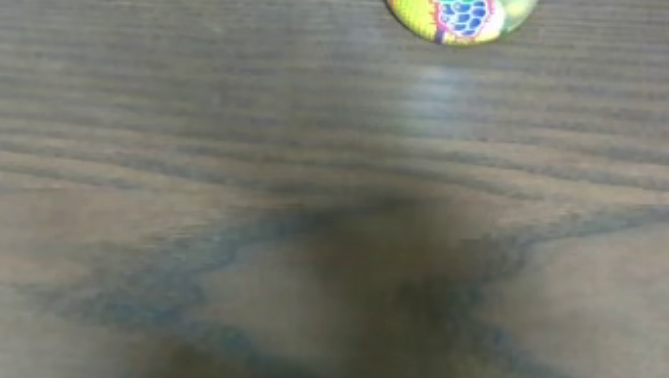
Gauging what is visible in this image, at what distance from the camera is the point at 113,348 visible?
0.193 m

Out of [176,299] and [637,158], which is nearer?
[176,299]

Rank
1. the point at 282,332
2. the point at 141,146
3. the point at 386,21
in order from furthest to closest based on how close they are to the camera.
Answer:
the point at 386,21, the point at 141,146, the point at 282,332

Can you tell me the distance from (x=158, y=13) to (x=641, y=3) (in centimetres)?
17.5

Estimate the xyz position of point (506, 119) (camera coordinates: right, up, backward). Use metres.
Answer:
(0.057, 0.023, -0.234)

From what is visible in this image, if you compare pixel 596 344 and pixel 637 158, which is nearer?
pixel 596 344

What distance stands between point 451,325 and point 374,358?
2.6 centimetres

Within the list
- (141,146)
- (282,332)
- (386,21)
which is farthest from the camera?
(386,21)

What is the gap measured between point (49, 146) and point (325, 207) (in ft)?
0.318

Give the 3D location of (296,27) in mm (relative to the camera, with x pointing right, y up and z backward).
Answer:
(-15, 58, -246)

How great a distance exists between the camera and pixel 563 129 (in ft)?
0.765

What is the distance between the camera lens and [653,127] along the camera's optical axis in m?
0.235

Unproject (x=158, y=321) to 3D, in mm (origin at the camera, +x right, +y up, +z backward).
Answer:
(-55, -41, -197)

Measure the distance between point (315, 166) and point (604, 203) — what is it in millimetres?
93

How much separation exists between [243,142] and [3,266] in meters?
0.089

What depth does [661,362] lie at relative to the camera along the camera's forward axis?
0.660 feet

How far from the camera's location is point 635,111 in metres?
0.237

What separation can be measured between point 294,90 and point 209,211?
2.09 inches

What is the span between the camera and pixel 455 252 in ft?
0.696

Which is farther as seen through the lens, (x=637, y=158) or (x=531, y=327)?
(x=637, y=158)

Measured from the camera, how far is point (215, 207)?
21.4 centimetres

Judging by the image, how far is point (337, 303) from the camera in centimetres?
20.3

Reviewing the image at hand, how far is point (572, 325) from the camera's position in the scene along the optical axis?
20.4 centimetres
